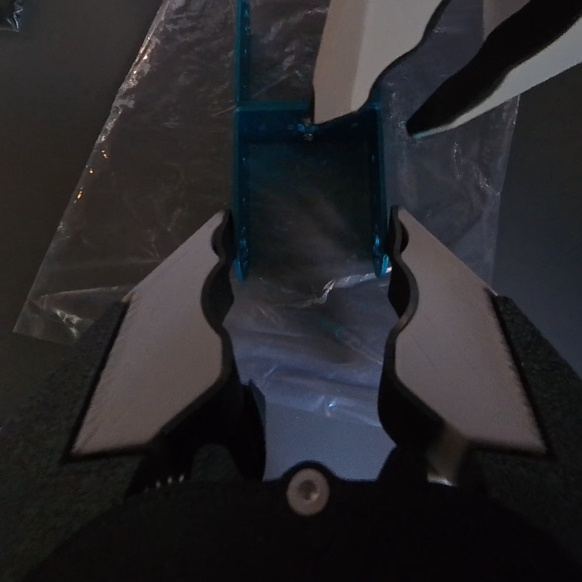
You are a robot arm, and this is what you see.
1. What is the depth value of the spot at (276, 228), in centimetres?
around 15.6cm
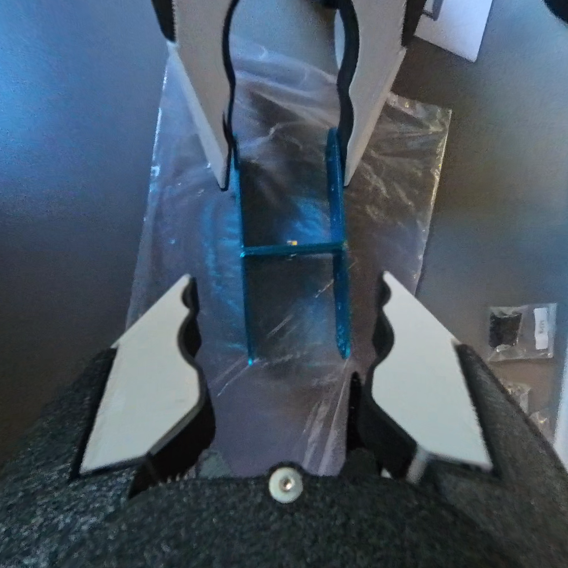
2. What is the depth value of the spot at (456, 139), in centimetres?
around 19.9cm
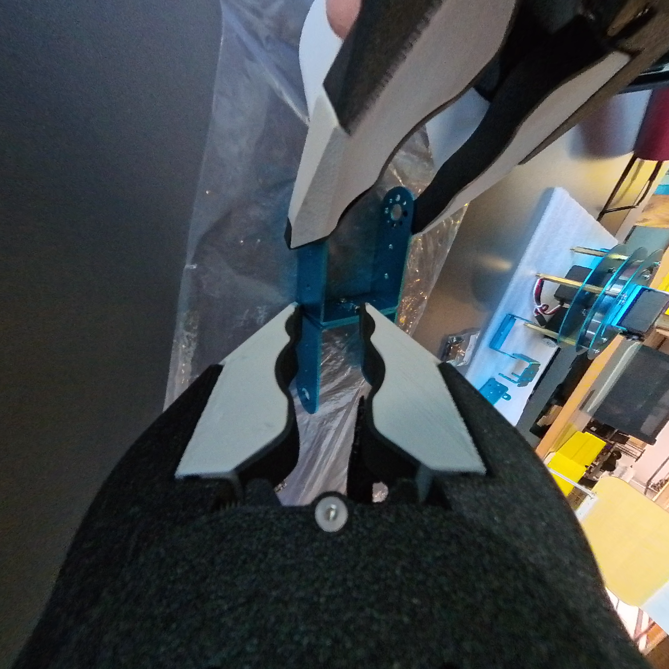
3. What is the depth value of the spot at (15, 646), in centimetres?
around 14.7cm
